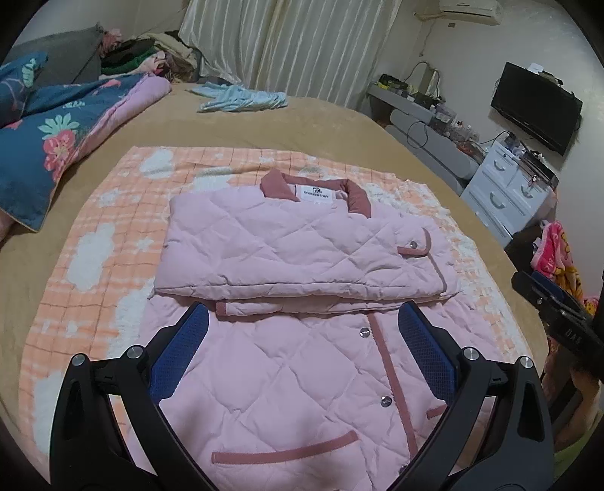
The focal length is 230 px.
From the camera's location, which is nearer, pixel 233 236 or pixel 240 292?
pixel 240 292

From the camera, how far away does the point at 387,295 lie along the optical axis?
0.304m

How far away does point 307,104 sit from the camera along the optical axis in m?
1.283

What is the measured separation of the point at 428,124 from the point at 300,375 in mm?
2451

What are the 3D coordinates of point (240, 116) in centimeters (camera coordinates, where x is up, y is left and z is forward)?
(50.4, 25.0, 82.7)

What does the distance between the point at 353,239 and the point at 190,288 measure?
23.1 centimetres

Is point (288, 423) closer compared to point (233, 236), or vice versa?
point (288, 423)

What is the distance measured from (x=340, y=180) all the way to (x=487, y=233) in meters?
0.631

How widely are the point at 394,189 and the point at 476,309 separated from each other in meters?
0.410

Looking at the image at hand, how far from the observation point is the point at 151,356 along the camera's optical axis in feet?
0.206

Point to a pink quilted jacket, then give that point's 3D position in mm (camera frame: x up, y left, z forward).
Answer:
(295, 246), at (-6, 9, 300)

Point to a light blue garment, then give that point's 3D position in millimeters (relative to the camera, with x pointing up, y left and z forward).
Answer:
(242, 99), at (665, 281, 925)

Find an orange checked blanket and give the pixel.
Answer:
(98, 242)

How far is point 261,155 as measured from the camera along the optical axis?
1.971ft

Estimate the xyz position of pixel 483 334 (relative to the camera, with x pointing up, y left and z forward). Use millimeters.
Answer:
(-170, -332, 304)

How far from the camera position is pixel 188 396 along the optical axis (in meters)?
0.167

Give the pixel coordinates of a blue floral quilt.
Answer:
[45,140]

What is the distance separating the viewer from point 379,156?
867 mm

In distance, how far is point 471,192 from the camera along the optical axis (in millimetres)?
1312

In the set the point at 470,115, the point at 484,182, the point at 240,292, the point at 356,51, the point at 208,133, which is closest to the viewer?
the point at 240,292

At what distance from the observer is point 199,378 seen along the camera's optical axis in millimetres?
187
